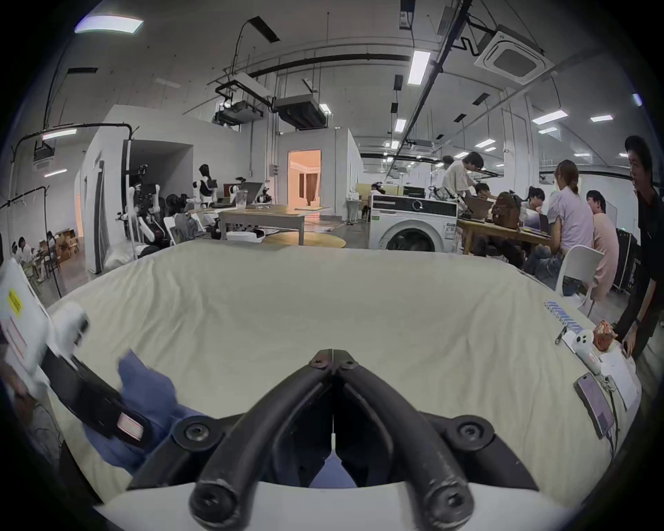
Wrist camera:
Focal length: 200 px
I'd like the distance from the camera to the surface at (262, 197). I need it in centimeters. 345.1 cm.
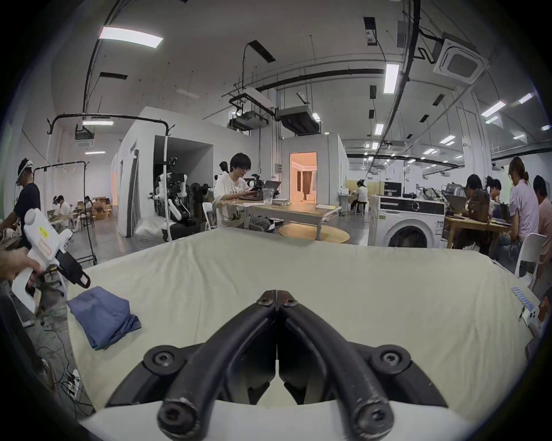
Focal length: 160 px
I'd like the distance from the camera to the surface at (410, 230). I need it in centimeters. 97.1 cm.
